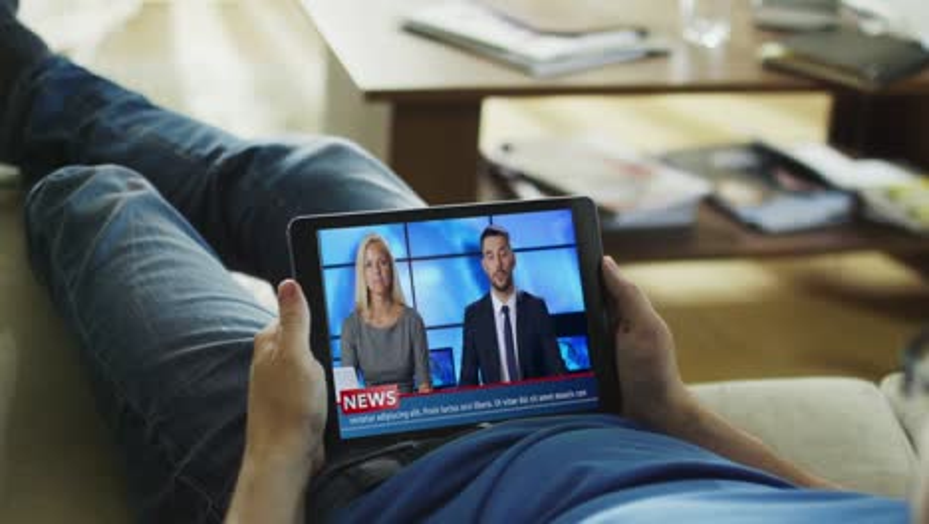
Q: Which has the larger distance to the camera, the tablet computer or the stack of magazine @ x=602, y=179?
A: stack of magazine
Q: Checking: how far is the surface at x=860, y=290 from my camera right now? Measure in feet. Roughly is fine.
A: 10
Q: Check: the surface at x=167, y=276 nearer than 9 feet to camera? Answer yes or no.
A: yes
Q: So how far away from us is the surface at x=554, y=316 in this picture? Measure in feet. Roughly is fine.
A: 5
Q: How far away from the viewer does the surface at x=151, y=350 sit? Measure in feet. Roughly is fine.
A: 5
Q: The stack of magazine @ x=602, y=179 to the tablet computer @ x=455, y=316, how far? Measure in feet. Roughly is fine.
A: 3
